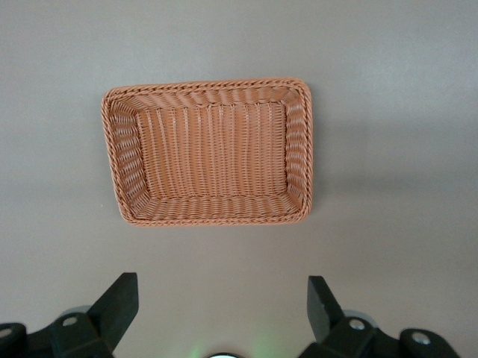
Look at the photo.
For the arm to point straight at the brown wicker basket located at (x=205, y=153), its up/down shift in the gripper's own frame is 83 millimetres up.
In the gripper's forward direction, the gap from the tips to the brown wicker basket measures 392 millimetres.
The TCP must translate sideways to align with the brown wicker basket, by 59 millimetres left.
